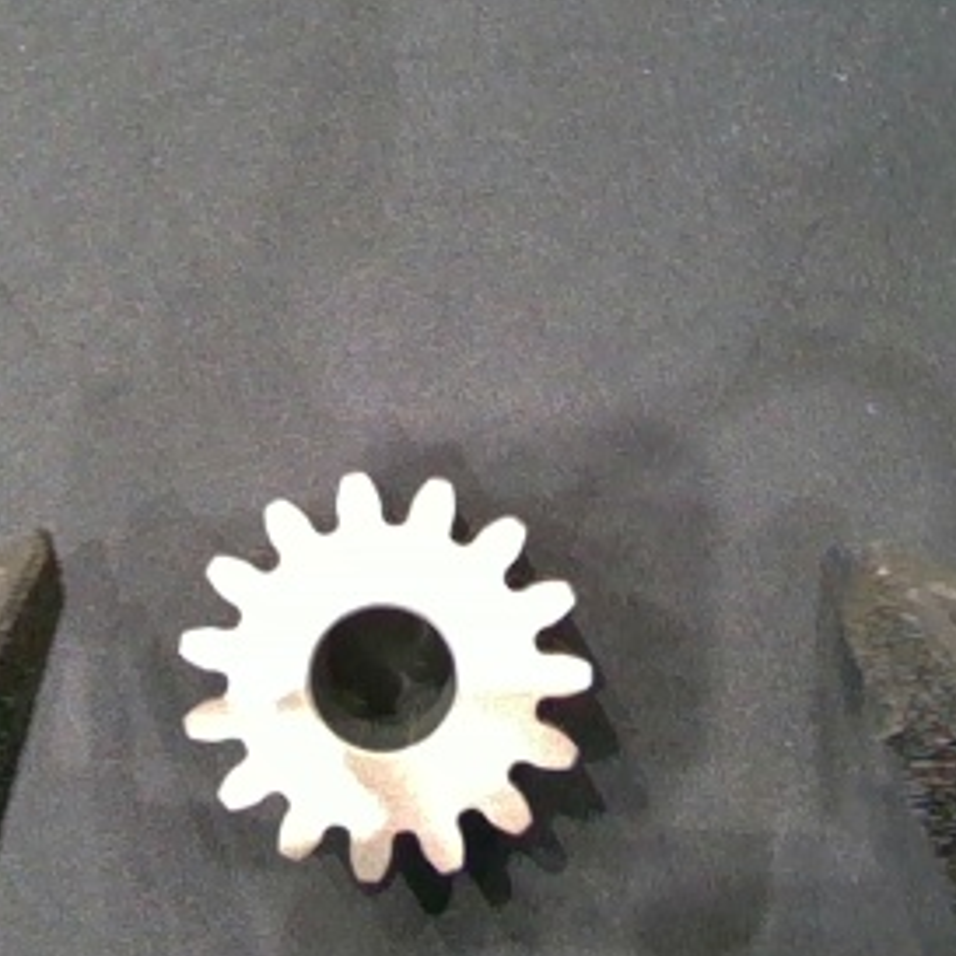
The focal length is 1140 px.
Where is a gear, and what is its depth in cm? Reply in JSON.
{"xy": [379, 660], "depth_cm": 13.8}
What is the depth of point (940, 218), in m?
0.134
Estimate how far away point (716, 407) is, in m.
0.137
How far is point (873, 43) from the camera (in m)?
0.133
